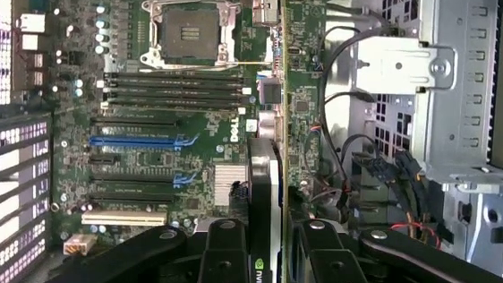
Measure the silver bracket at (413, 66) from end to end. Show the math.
Real span ≈ 8.4 cm
Edge pixels: (357, 64), (452, 68)
Span in the image = √((452 − 357)² + (68 − 64)²) = 95 px
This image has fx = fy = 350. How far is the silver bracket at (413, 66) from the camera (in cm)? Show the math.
Distance = focal length × real span ÷ span in the image = 350 × 8.4 ÷ 95 = 30.9 cm
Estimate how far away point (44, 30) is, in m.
0.341
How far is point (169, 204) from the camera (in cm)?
38.0
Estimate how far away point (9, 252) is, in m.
0.307
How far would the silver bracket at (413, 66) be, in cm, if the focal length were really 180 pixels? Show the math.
Distance = focal length × real span ÷ span in the image = 180 × 8.4 ÷ 95 = 15.9 cm
